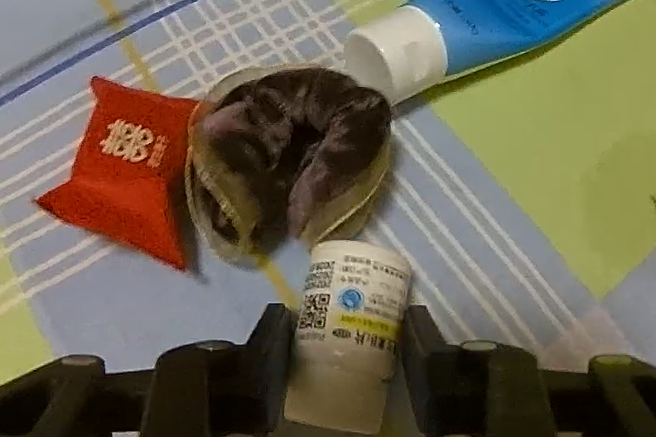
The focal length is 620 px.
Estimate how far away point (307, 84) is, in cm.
17.1
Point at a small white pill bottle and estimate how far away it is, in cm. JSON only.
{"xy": [357, 284], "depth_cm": 14.4}
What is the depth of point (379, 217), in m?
0.189
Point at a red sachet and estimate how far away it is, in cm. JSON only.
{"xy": [132, 149], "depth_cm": 16.8}
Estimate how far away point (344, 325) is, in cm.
14.0
